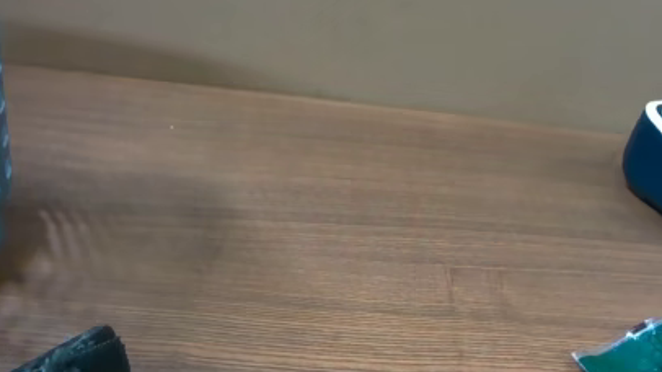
Camera-to-spot at (69, 274) range?
A. 1.65 meters
B. 0.36 meters
C. 0.17 meters
D. 0.77 meters
B
Any idea how far the spot at (69, 274) is from the spot at (54, 341)?
A. 0.05 meters
B. 0.03 meters
A
What's the range from the camera to the spot at (92, 363)?
A. 0.09 meters
B. 0.12 meters
A
Could you estimate how far the spot at (362, 309) is from the camera?
A. 0.18 meters
B. 0.35 meters
C. 0.68 meters
B
